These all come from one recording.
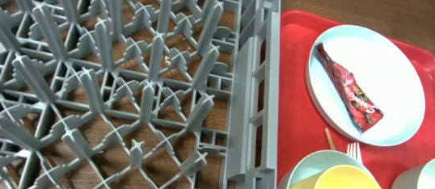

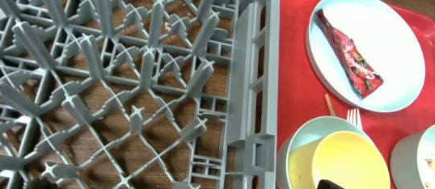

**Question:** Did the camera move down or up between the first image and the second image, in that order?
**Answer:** Down

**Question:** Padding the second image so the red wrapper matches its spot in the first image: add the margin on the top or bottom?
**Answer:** Top

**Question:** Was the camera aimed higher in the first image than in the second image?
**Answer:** Yes

